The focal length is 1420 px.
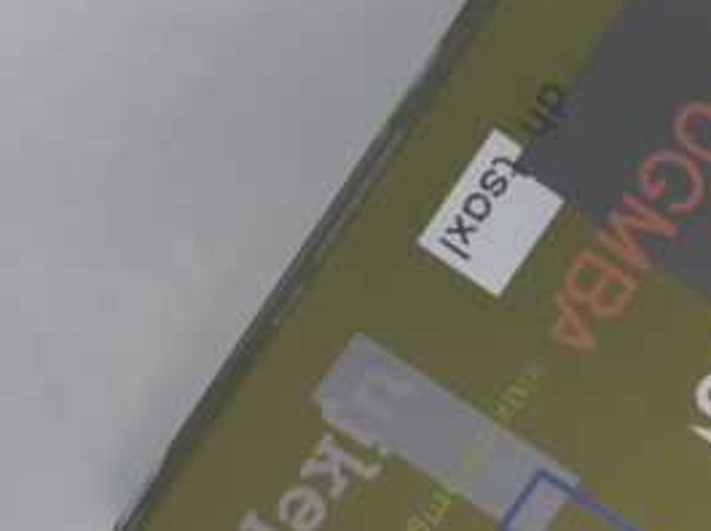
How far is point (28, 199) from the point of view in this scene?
1.027ft

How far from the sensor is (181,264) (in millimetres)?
316

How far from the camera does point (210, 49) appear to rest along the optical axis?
0.311m

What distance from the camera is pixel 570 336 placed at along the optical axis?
25.3 centimetres

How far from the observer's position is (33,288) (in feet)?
1.034

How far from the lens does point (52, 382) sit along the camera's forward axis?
0.318m

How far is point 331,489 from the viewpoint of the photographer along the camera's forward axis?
0.255 m
